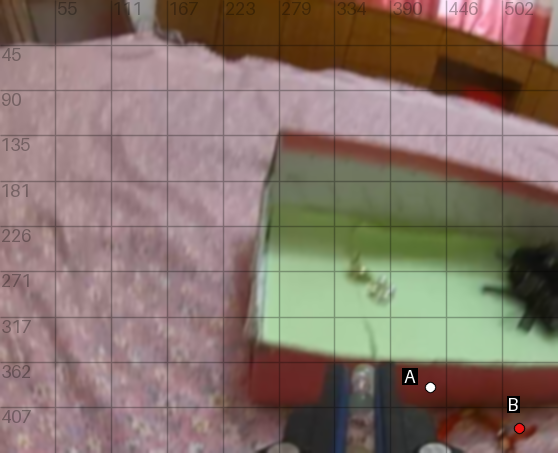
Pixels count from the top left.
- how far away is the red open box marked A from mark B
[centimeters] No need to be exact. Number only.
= 7
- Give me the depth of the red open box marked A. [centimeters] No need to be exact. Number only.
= 18
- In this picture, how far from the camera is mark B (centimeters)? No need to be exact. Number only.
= 18
